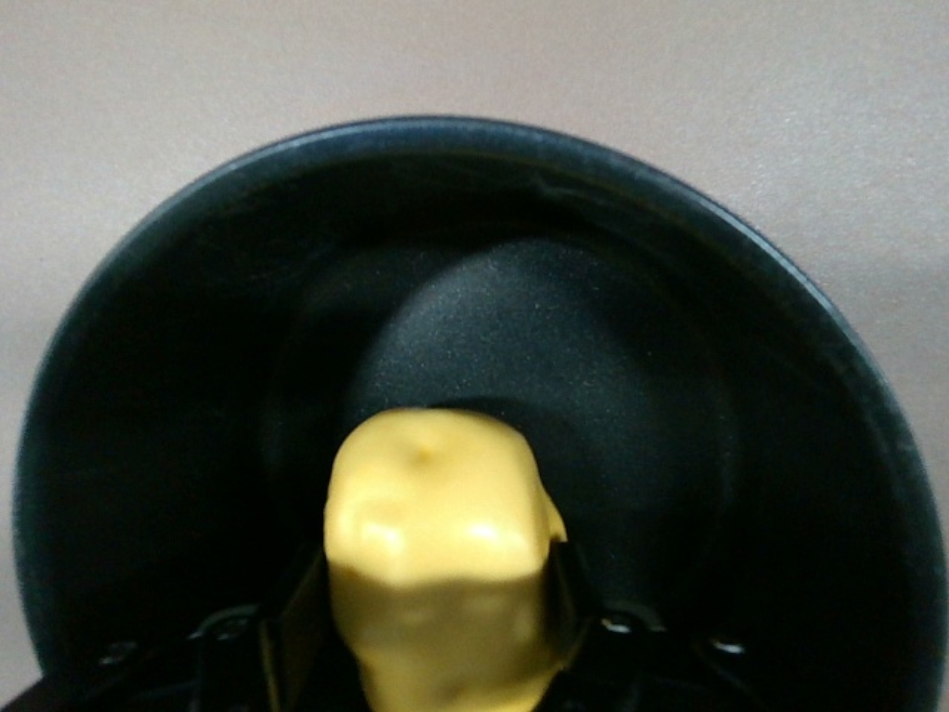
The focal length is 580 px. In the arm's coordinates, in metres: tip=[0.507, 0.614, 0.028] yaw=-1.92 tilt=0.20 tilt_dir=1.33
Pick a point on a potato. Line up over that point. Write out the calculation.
Potato: pixel (436, 548)
Spot straight below the gripper: (440, 567)
Gap right in the picture ~ 0.005 m
Gap up in the picture ~ 0.018 m
Picture right, in the arm's axes = (cos(yaw), sin(yaw)) = (cos(-1.92), sin(-1.92)) = (-0.342, -0.940)
Picture up, in the arm's axes = (-sin(yaw), cos(yaw)) = (0.940, -0.342)
Move = gap right * picture right + gap up * picture up = 0.005 * (-0.342, -0.940) + 0.018 * (0.940, -0.342) = (0.015, -0.011) m
Goal = tip + move = (0.507, 0.614) + (0.015, -0.011) = (0.522, 0.603) m
Distance to move = sqrt(0.015**2 + (-0.011)**2) = 0.019 m
Lined up before moving (within 0.02 m)? 0.019 < 0.02, so yes
